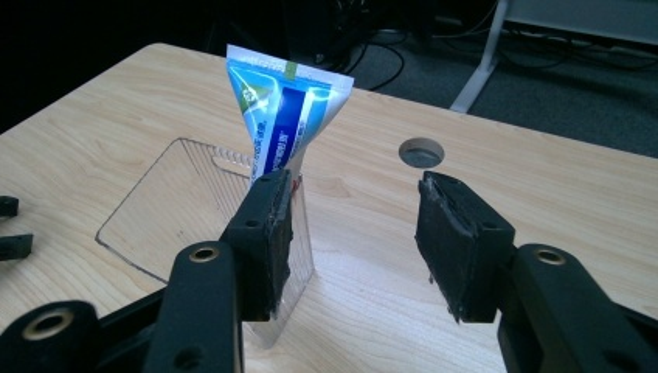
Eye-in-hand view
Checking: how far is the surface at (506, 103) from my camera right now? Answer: 53.8 inches.
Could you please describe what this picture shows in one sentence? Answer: A black two-fingered gripper is open above a light wooden desk, near a clear plastic container with a blue and white tube standing in or against it.
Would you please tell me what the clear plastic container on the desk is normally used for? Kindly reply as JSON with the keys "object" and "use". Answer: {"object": "clear plastic container", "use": "holding and organizing small items"}
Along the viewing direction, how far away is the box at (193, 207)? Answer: 10.9 inches.
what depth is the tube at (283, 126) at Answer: 6.1 inches.
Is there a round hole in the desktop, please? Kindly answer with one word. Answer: Yes
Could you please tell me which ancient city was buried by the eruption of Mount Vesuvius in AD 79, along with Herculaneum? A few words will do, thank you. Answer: The Roman city of Pompeii
